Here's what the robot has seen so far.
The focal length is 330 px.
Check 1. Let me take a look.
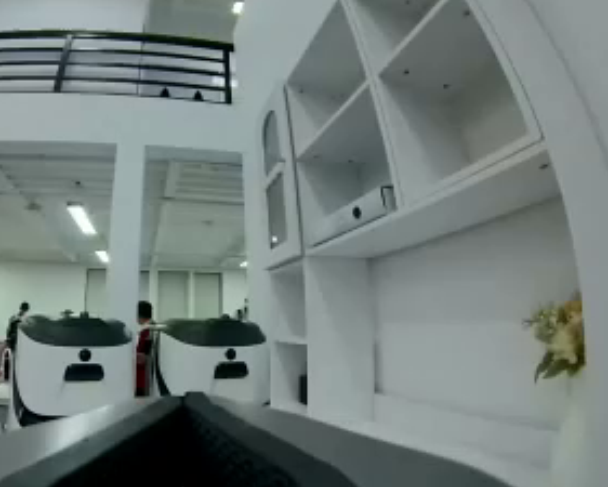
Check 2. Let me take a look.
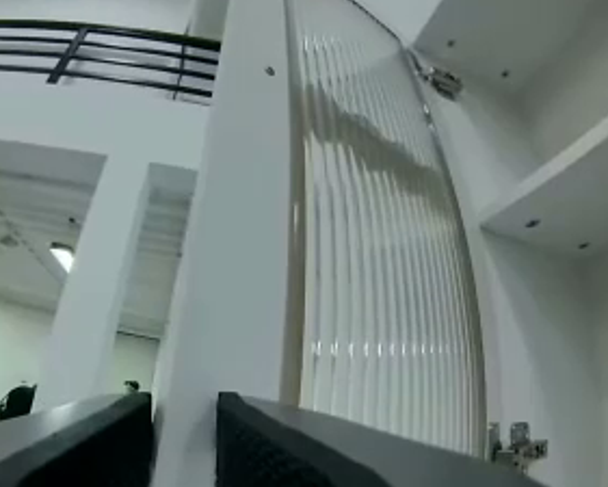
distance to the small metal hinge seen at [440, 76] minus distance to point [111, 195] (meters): -0.77
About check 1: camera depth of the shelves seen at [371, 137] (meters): 0.97
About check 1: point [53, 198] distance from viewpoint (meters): 3.13
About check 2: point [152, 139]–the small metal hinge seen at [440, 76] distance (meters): 1.33
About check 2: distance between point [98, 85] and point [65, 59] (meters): 0.33
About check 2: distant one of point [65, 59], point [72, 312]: point [65, 59]
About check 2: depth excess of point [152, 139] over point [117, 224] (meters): 0.20
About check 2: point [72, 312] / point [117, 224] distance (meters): 0.41
